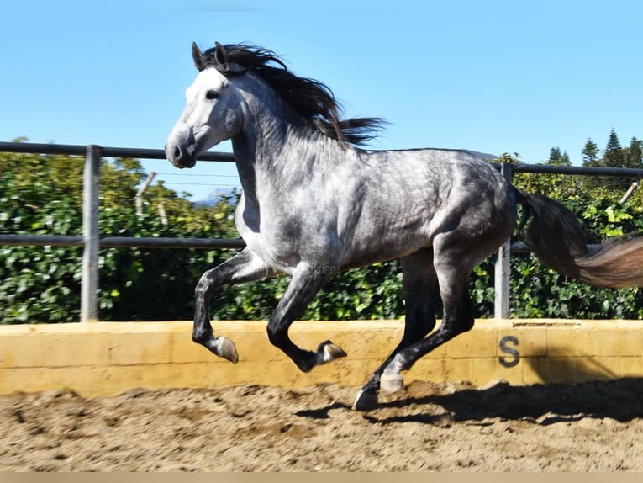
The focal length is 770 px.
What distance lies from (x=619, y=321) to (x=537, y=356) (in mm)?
806

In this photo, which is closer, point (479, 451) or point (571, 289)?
point (479, 451)

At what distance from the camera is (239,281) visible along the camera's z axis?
461 centimetres

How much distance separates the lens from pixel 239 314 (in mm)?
5723

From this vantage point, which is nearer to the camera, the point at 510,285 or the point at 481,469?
the point at 481,469

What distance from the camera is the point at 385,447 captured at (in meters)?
4.02

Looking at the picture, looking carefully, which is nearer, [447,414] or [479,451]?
[479,451]

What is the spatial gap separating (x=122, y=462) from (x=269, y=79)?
7.79 feet

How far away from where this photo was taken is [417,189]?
4.63 meters

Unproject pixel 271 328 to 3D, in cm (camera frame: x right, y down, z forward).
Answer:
(-28, 49, 439)

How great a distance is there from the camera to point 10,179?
545 cm

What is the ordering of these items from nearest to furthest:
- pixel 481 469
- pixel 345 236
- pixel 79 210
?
pixel 481 469 → pixel 345 236 → pixel 79 210

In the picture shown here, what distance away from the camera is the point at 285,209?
4.40 metres

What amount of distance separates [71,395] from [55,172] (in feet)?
6.21

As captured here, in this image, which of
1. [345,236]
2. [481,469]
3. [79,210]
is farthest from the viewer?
[79,210]

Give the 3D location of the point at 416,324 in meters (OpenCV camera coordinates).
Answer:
(0.62, 0.54, 5.06)

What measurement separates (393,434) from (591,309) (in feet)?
9.09

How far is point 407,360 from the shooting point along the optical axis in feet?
15.4

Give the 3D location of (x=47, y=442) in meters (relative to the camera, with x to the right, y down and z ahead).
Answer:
(-1.39, 1.01, 3.91)

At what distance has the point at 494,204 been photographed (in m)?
4.84

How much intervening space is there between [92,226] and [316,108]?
1.65 m

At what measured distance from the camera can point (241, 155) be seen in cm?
460

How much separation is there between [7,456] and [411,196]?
258 cm
